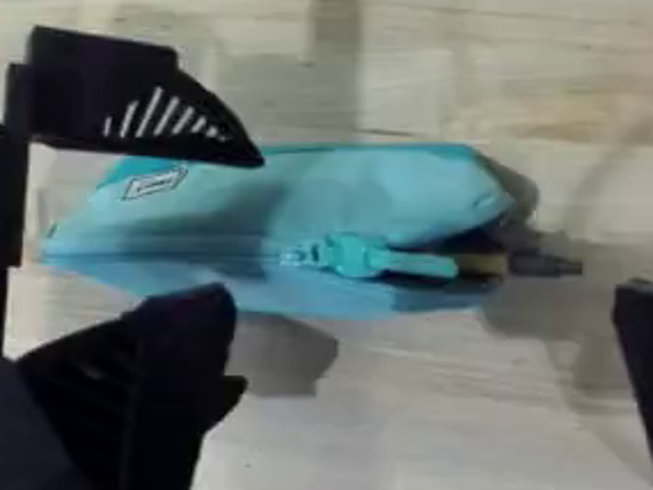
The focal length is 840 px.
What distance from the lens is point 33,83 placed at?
11.94 inches

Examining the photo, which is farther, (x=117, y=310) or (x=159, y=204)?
(x=117, y=310)

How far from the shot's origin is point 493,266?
36.4cm

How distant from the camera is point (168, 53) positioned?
335 mm

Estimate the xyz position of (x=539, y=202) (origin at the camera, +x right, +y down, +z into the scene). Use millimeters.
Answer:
(108, -22, 415)

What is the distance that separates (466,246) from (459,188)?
2.6cm

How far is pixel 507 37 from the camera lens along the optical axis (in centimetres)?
41.7

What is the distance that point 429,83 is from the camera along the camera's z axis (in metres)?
0.43

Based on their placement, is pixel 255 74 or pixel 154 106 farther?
pixel 255 74

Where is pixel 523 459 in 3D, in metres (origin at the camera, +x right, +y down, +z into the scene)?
(0.102, 0.111, 0.426)

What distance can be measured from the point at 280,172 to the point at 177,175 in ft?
0.19

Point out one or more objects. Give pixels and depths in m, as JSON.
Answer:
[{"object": "pouch", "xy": [294, 220], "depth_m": 0.381}]

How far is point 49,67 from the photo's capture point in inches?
12.10

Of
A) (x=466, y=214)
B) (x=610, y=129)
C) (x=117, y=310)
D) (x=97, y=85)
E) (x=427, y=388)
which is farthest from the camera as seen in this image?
(x=117, y=310)

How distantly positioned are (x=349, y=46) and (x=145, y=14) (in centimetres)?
12.5

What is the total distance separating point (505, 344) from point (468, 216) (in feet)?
0.32

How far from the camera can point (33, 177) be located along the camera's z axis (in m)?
0.53

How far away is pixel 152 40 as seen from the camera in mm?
491
